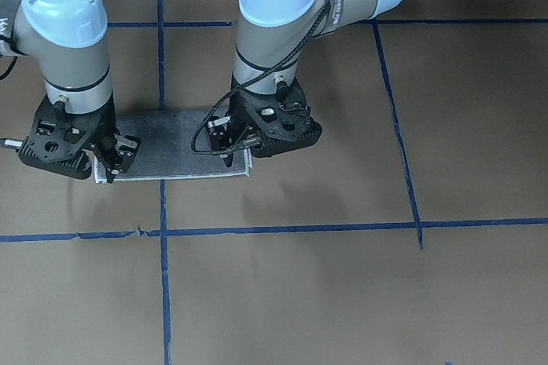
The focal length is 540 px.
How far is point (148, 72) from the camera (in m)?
0.952
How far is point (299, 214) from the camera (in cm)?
85.2
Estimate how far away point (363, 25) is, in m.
1.018
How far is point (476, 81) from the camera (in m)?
0.970
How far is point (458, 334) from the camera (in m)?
0.788
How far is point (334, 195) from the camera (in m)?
0.873
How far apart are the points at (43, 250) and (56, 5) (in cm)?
42.5
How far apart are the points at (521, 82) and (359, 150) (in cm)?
34.1
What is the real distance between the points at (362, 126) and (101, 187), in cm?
44.8
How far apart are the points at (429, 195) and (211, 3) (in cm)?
51.7
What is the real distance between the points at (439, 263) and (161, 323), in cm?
43.1
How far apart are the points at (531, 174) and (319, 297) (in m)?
0.431
